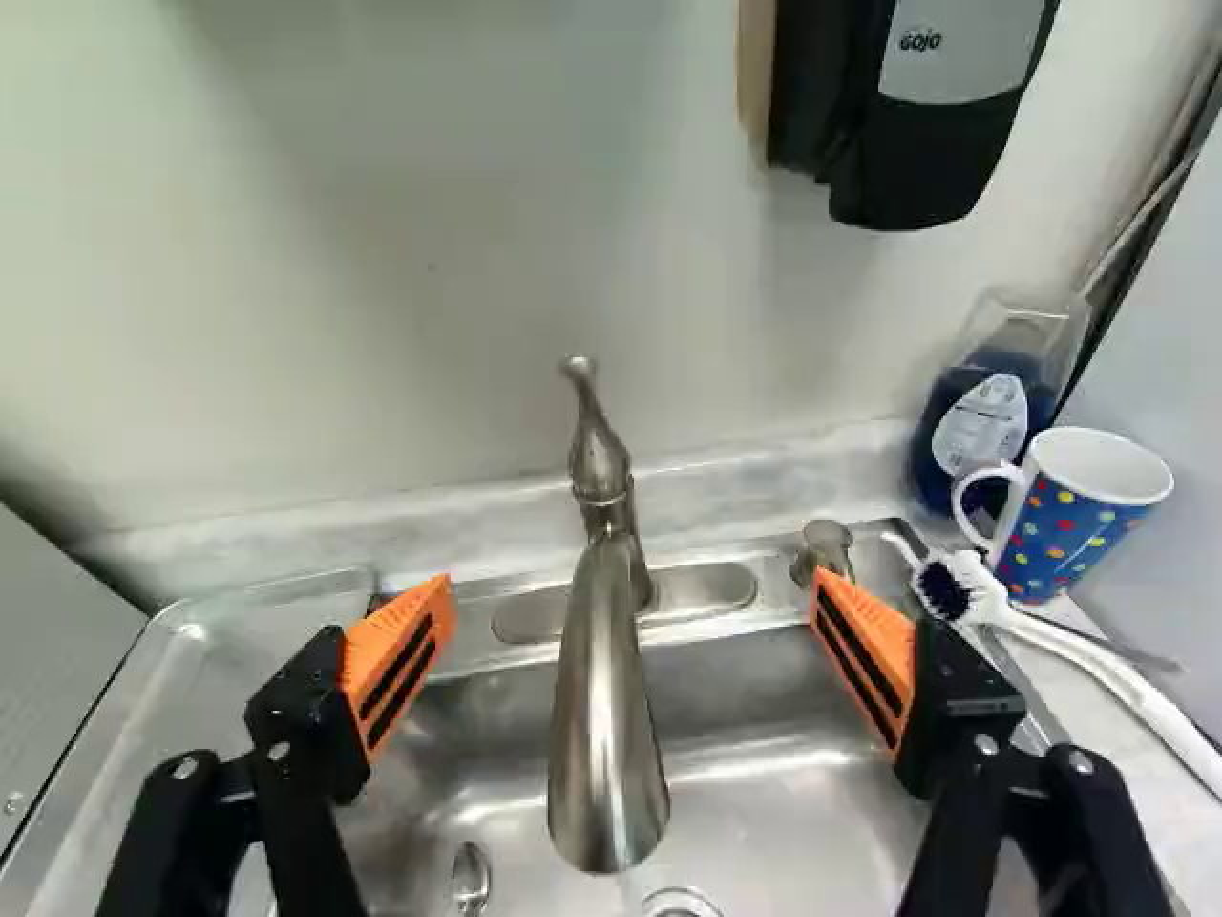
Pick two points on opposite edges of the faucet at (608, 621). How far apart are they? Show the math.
Actual size ~ 24.4 cm
Endpoints: (608, 423), (608, 874)
Apparent size = 874 - 423 = 451 px
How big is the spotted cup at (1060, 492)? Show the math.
Actual size ~ 9.9 cm
Endpoints: (1029, 447), (1103, 554)
Apparent size = sqrt((1103 - 1029)**2 + (554 - 447)**2) = 130 px
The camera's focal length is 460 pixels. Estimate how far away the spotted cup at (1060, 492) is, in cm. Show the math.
Distance = focal length * actual size / apparent size = 460 * 9.9 / 130 = 35.0 cm
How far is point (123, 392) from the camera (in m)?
0.36
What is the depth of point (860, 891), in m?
0.42
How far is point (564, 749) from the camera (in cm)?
18.4
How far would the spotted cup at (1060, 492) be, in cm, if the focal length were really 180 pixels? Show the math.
Distance = focal length * actual size / apparent size = 180 * 9.9 / 130 = 13.7 cm
